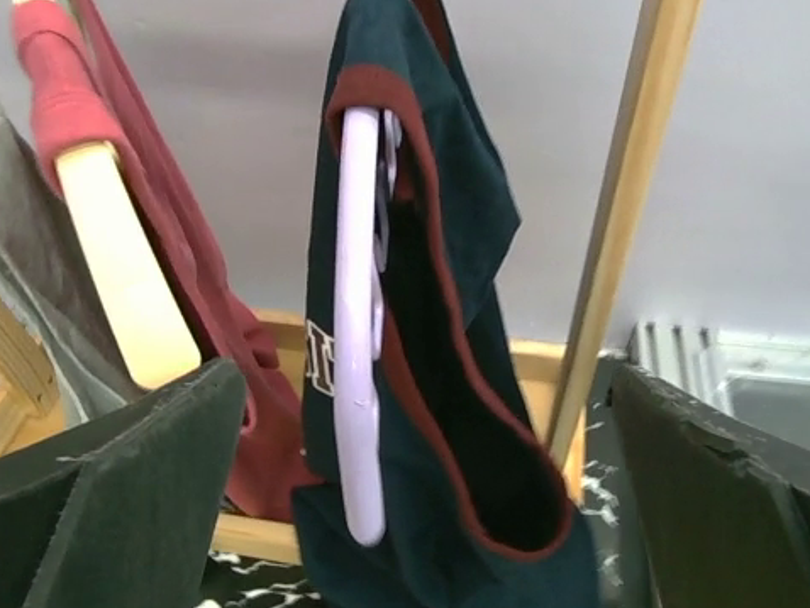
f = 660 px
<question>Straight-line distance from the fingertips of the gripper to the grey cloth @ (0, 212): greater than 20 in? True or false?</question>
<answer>false</answer>
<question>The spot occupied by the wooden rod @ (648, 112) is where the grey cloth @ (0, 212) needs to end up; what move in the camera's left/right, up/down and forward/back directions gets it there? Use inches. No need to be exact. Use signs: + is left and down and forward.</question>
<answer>(-13, -2, -2)</answer>
